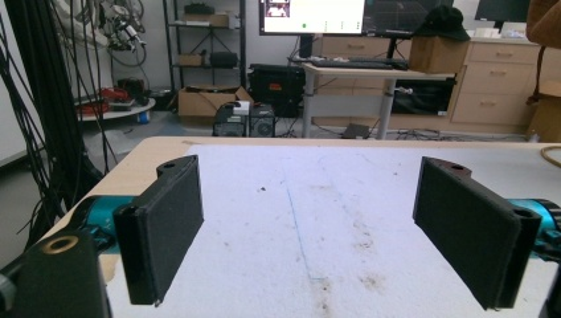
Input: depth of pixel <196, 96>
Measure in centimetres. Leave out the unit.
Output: 237.1
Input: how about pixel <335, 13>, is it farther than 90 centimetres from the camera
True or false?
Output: true
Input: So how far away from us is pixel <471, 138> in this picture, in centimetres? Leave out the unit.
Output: 261.5
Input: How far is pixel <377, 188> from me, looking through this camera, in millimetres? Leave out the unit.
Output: 330
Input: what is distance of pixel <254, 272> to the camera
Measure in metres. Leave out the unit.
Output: 0.210
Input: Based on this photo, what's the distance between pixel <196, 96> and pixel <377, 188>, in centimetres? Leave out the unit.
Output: 226.3
